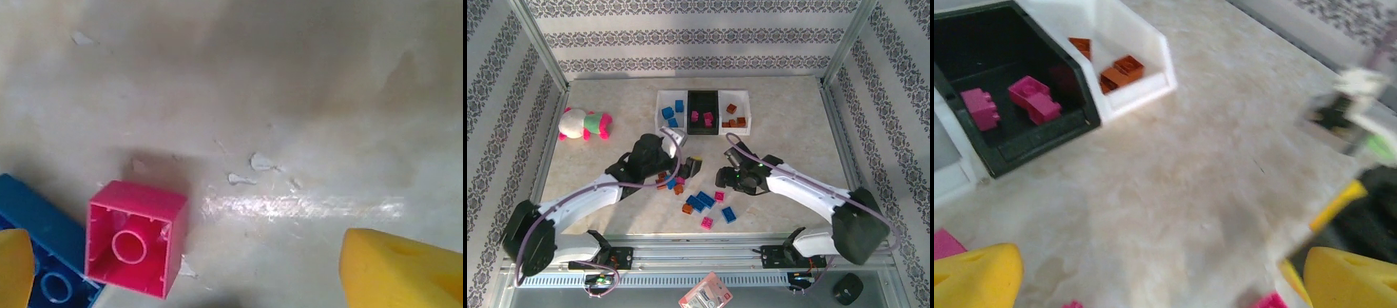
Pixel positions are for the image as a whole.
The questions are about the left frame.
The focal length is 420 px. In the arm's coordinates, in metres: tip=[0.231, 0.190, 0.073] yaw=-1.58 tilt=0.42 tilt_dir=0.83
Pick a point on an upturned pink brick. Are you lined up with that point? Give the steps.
Upturned pink brick: pixel (134, 236)
Spot straight below the gripper: (240, 161)
Offset right in the image ≈ -0.036 m
Offset up in the image ≈ -0.027 m
Image right, in the arm's axes = (cos(yaw), sin(yaw)) = (cos(-1.58), sin(-1.58)) = (-0.009, -1.000)
Image up, in the arm's axes = (-sin(yaw), cos(yaw)) = (1.000, -0.009)
Move = offset right × image right + offset up × image up = -0.036 × (-0.009, -1.000) + (-0.027) × (1.000, -0.009) = (-0.027, 0.036) m
Goal = tip + move = (0.231, 0.190) + (-0.027, 0.036) = (0.204, 0.226) m
Distance to move = √((-0.027)² + 0.036²) = 0.045 m
Lined up (within 0.02 m)? 0.045 ≥ 0.02, so no
